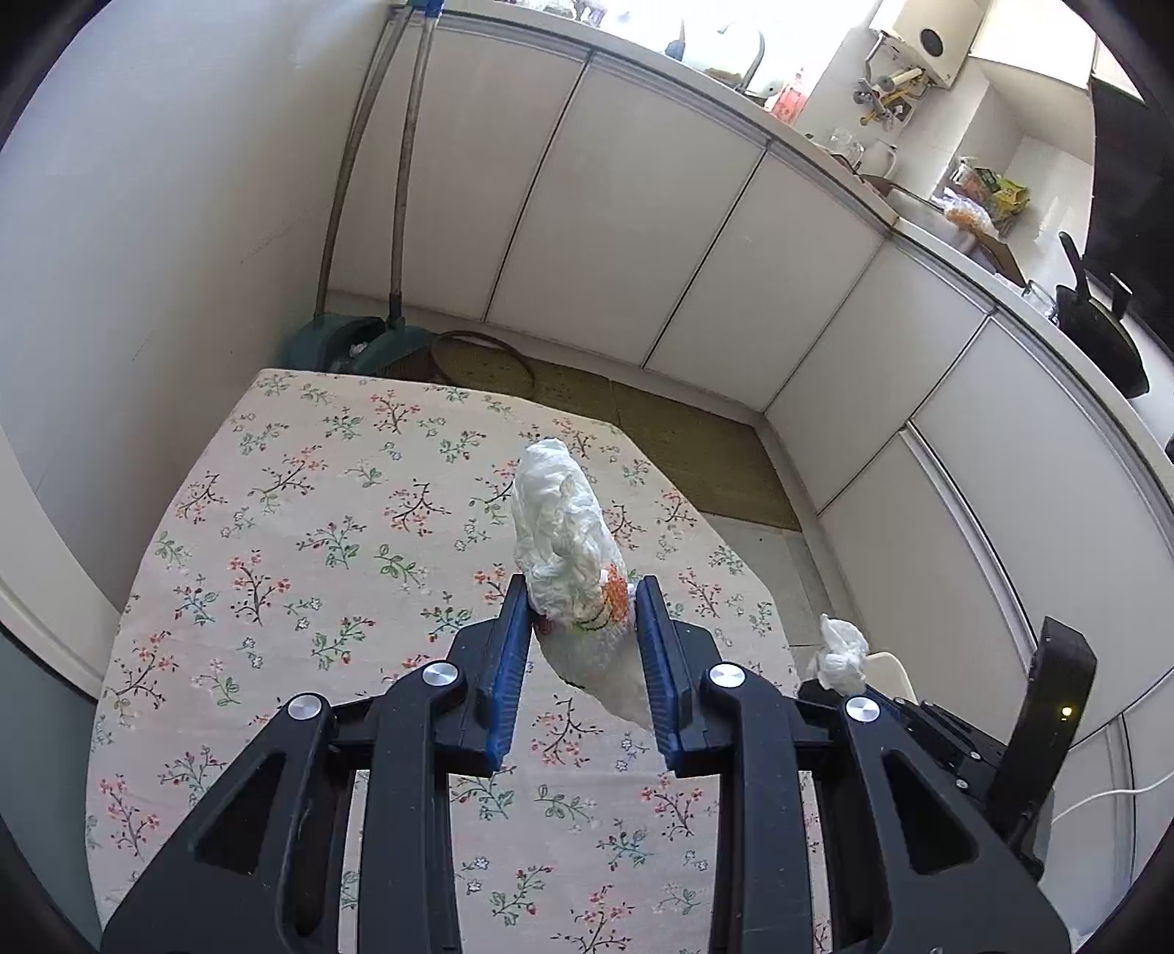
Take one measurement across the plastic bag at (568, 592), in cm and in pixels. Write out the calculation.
True size ~ 2.7 cm
Endpoints: (530, 603), (626, 576)
Apparent size = sqrt((626 - 530)**2 + (603 - 576)**2) = 100 px
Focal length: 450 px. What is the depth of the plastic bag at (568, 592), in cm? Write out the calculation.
Distance from the camera = focal length * true size / apparent size = 450 * 2.7 / 100 = 12.2 cm
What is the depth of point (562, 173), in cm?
72.5
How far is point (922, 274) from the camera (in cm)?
71.9
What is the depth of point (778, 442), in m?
1.184
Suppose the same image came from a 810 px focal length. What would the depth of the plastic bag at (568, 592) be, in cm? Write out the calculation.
Distance from the camera = focal length * true size / apparent size = 810 * 2.7 / 100 = 21.9 cm
